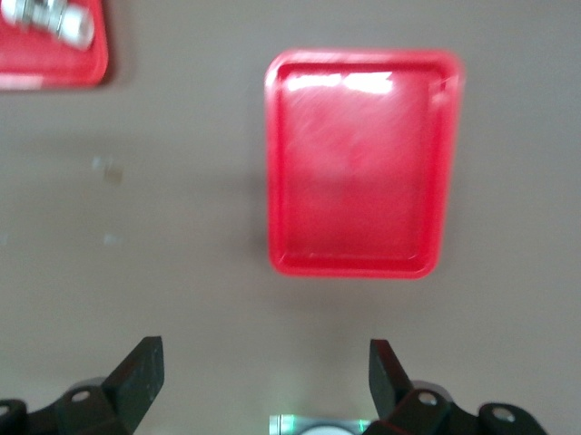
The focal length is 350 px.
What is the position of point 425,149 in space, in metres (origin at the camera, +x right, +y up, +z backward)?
(0.198, 0.105, -0.524)

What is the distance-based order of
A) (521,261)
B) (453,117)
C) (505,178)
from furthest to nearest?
1. (521,261)
2. (505,178)
3. (453,117)

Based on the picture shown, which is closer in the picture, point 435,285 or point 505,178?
point 505,178

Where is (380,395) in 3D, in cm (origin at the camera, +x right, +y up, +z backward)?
(3.2, -6.5, -12.8)

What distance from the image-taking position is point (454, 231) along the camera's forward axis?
557 mm

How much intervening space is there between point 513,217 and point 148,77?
0.60 meters

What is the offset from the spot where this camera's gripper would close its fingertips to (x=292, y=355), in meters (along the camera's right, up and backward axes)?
(0.011, -0.191, -0.477)

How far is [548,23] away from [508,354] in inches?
20.72

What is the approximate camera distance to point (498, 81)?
0.49 m

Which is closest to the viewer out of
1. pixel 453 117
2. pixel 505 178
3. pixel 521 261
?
pixel 453 117

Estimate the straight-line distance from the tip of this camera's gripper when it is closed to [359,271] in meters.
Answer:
0.41

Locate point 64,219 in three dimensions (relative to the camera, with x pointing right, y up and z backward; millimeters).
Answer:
(-386, -1, -589)

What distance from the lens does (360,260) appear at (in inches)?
22.59

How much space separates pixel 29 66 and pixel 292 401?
2.340 ft

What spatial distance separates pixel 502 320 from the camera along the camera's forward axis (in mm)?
597

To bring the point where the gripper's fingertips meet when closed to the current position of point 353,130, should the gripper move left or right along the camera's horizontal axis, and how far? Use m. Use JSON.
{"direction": "right", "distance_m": 0.101}

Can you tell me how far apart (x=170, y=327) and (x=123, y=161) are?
0.30 m

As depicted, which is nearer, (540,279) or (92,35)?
(92,35)

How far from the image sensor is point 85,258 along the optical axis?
609 mm

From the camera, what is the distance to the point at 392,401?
115mm

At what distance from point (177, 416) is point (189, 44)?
0.68m

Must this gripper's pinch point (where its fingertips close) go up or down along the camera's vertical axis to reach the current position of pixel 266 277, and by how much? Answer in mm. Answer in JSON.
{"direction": "down", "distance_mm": 40}

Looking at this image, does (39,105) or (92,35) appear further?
(39,105)

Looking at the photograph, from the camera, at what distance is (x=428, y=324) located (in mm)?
607

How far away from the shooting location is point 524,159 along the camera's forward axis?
52.0cm

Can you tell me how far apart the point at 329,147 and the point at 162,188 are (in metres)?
0.27

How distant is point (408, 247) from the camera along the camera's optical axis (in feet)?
1.87
